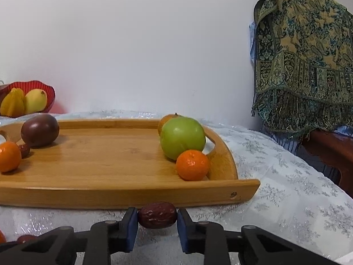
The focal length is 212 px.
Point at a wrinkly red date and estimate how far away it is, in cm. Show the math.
Position in the image: (157, 215)
Edge pixels: (155, 203), (159, 229)
Size in pixels = √((159 − 155)² + (229 − 203)²) = 26 px
Physical size ≈ 1.8 cm
Depth = focal length × physical size / size in pixels = 212 × 1.8 / 26 = 14.7 cm
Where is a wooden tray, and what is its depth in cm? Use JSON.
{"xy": [92, 191], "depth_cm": 18.0}
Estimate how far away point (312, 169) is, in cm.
34.4
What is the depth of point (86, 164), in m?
0.26
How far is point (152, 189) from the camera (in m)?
0.19
